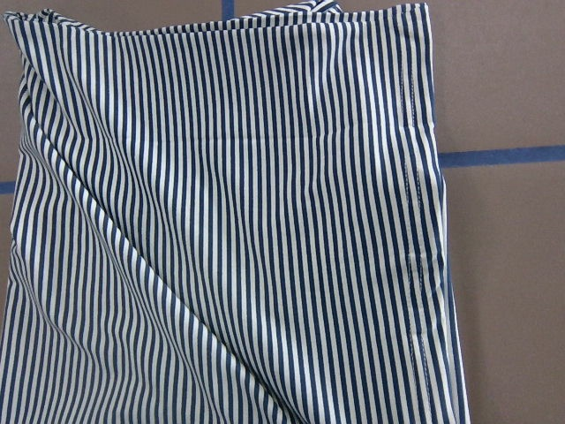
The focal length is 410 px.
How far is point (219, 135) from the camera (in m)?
0.289
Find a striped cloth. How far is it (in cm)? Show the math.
Location: (228, 258)
Edges: (13, 212), (445, 212)
Size in the image = 445 − 13 = 432 px
True size ≈ 30.2 cm
Depth = focal length × true size ÷ size in the image = 410 × 30.2 ÷ 432 = 28.7 cm
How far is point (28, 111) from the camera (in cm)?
31.2
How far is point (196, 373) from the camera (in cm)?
26.4
